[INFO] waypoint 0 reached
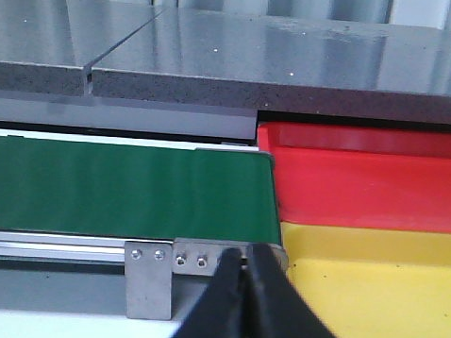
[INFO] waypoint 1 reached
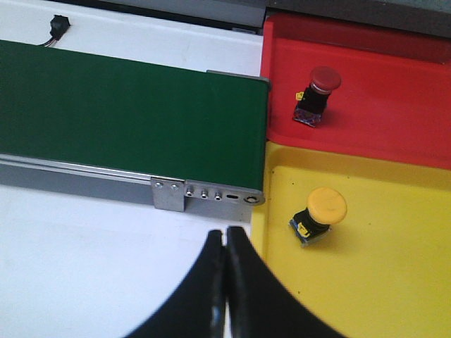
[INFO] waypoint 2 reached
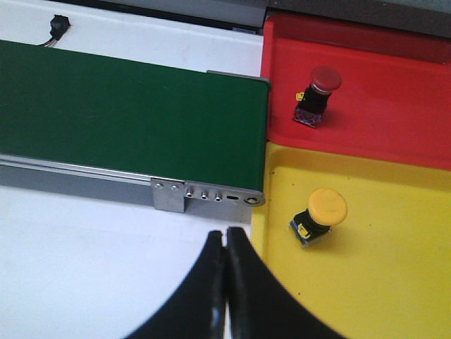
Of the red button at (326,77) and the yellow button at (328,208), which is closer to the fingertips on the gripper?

The yellow button

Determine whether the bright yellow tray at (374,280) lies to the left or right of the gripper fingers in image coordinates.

Right

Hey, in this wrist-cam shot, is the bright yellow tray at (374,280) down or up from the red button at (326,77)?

Down

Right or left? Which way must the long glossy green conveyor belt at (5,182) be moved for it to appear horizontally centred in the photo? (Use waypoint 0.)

Right

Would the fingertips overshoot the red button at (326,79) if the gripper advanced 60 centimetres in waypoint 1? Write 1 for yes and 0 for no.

1

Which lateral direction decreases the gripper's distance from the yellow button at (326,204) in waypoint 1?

Right

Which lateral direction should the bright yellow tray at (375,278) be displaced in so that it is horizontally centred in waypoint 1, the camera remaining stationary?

Left

